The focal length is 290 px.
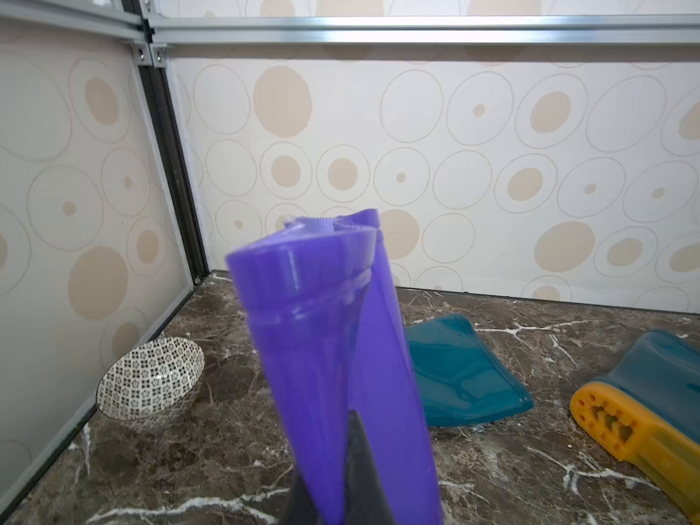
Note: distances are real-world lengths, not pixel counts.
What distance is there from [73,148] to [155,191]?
16.6 centimetres

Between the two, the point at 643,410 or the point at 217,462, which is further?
the point at 643,410

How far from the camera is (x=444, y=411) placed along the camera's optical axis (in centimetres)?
37.1

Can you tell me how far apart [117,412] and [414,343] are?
386 mm

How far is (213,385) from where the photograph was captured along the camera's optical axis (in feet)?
1.32

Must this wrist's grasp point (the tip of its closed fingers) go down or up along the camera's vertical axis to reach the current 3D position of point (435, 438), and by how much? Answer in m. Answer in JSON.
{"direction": "down", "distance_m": 0.153}

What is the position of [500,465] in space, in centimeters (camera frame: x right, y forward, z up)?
(17.2, 35.1, -22.0)

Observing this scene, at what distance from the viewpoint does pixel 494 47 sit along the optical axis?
461mm

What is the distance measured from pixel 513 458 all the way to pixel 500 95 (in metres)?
0.49

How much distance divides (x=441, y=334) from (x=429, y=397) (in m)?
0.11

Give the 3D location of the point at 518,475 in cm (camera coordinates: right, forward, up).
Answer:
(18.8, 34.3, -22.5)

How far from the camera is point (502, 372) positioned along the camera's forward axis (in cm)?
43.1

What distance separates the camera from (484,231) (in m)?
0.61

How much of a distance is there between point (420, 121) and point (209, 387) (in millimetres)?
518

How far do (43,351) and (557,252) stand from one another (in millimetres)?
856

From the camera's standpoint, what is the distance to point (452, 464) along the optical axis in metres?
0.35

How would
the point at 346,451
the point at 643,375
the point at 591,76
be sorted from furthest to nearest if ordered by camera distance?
the point at 591,76 > the point at 643,375 > the point at 346,451

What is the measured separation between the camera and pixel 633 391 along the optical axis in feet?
1.24

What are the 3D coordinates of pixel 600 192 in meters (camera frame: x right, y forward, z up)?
(0.447, 0.558, 0.118)

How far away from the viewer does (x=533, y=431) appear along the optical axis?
38.8cm

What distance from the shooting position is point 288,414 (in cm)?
6.6

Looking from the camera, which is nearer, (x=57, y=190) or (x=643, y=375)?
(x=57, y=190)

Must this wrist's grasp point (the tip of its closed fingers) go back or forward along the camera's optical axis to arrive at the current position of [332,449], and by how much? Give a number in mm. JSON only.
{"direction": "back", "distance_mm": 27}

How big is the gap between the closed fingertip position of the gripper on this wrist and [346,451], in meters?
0.03

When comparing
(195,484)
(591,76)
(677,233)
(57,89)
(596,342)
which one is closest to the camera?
(195,484)

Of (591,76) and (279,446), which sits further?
(591,76)

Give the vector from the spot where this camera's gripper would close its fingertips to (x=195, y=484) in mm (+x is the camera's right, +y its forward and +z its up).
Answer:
(-161, 209, -174)
